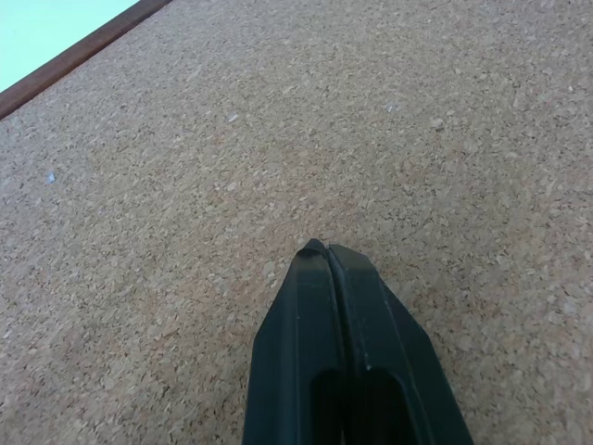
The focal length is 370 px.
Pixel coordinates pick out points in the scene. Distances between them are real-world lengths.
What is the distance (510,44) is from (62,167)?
187mm

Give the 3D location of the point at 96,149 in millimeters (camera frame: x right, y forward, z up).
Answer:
(-83, 151, 32)

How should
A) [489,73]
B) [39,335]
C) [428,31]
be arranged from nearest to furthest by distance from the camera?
[39,335] → [489,73] → [428,31]

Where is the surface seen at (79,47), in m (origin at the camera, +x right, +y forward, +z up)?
(-0.120, 0.199, 0.098)

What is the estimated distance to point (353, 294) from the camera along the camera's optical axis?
7.5 cm

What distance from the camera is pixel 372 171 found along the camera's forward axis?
0.398ft

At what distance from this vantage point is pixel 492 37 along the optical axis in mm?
149

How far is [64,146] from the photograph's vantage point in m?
0.156

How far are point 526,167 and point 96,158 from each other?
15.6cm

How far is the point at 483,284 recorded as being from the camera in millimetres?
96

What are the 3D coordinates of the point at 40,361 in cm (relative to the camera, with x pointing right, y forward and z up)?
(-7.4, 10.4, -3.9)

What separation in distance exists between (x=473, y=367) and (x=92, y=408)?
0.096 m

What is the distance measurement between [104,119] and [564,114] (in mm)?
179

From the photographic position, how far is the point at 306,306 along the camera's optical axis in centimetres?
7.1

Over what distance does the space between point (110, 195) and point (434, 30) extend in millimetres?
150

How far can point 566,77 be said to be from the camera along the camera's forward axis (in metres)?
0.130

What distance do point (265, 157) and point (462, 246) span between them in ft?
0.236

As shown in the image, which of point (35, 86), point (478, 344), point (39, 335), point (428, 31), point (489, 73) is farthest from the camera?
point (35, 86)

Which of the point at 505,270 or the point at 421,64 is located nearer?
the point at 505,270

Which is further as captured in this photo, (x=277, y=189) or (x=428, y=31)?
(x=428, y=31)

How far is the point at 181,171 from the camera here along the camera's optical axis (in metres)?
0.136

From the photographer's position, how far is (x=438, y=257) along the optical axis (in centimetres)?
10.2

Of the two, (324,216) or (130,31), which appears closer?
(324,216)
